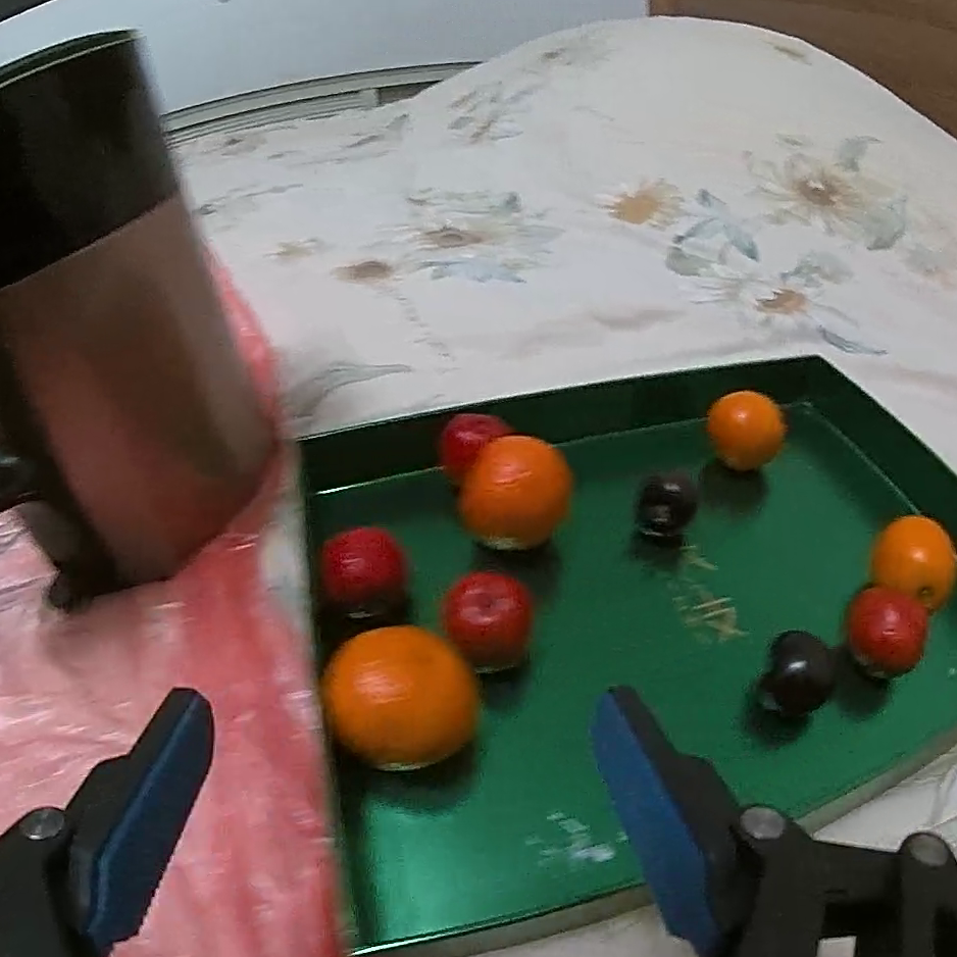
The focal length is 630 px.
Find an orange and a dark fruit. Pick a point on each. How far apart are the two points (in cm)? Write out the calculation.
Orange: at (400, 693), depth ≈ 16.9 cm
Dark fruit: at (797, 680), depth ≈ 16.7 cm
Gap across the image ≈ 12.6 cm
Depth gap = 16.9 - 16.7 = 0.2 cm
Distance = √(gap across the image² + depth gap²) = √(12.6² + 0.2²) = 12.6 cm
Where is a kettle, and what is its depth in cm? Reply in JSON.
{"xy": [49, 251], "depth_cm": 17.8}
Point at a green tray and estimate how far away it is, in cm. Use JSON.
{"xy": [497, 845], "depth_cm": 16.5}
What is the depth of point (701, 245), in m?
0.452
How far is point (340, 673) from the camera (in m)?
0.177
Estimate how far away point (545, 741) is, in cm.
18.9
